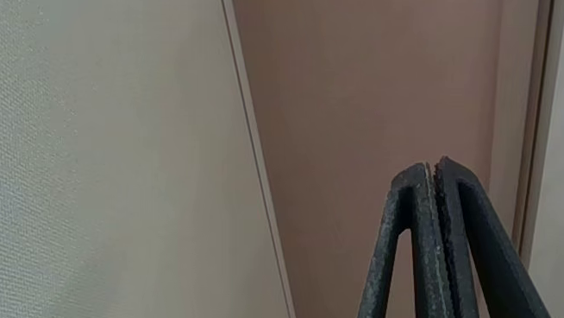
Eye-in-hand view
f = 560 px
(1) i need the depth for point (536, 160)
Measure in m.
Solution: 0.714 m
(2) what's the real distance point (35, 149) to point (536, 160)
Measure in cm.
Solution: 62.4 cm
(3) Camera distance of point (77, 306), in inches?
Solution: 12.1 in
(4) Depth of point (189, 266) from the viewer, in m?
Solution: 0.447 m
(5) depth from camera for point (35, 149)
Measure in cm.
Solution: 29.1 cm
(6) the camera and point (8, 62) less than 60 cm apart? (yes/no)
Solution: yes
